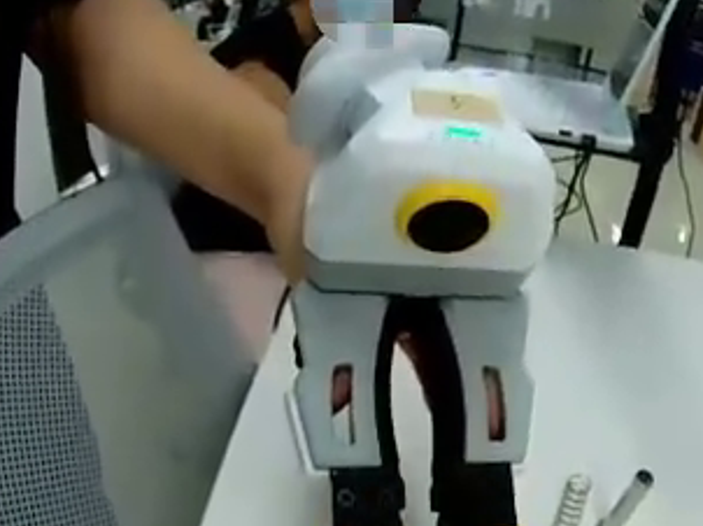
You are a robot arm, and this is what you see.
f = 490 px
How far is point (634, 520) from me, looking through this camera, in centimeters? 23.3cm
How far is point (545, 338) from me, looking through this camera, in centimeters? 39.3cm
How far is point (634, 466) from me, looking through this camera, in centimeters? 27.0cm
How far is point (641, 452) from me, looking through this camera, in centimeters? 28.0cm
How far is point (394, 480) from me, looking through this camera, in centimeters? 13.6cm
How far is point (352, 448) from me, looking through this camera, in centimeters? 14.1cm
